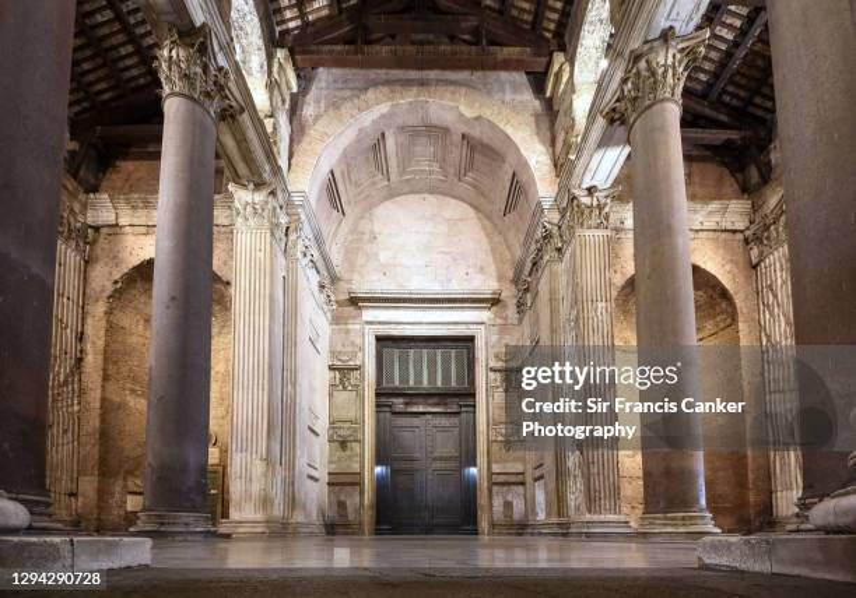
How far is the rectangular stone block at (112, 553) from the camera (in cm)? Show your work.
Opposite edges: (72, 554), (151, 552)
Real span ≈ 33.7 cm
Span in pixels = √((151 - 72)² + (554 - 552)²) = 79 px
Focal length ≈ 890 px
Distance from the camera = focal length · real span / span in pixels = 890 · 33.7 / 79 = 379.7 cm
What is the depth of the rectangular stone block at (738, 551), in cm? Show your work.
Opposite edges: (696, 547), (771, 555)
Real span ≈ 33.6 cm
Span in pixels = √((771 - 696)² + (555 - 547)²) = 75 px
Distance from the camera = focal length · real span / span in pixels = 890 · 33.6 / 75 = 398.7 cm
